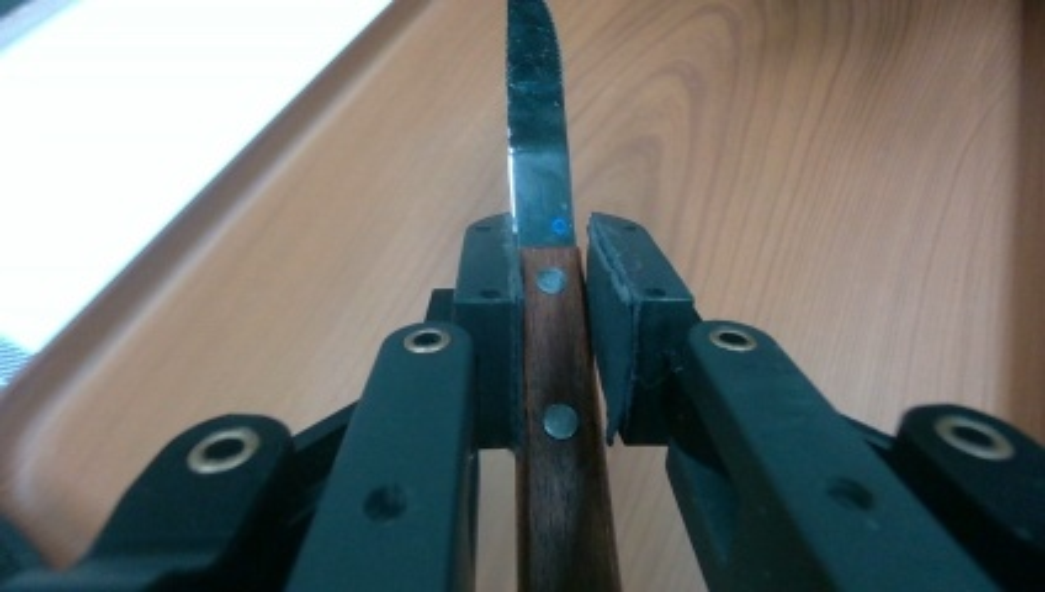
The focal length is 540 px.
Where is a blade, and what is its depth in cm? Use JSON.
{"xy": [538, 149], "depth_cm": 11.8}
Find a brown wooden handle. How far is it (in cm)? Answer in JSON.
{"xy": [568, 546], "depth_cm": 7.9}
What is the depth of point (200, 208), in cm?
19.9
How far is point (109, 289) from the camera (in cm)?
18.0
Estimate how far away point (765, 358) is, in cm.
7.3
